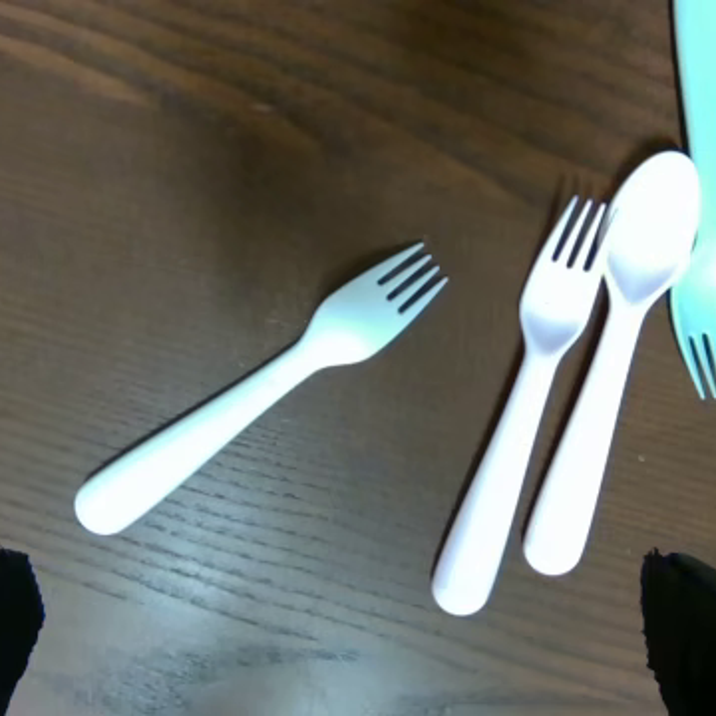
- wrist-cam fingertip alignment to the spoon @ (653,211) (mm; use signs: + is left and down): [-116, -18]
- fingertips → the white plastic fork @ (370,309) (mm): 144
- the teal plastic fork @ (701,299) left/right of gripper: right
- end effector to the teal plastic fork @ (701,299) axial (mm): 154
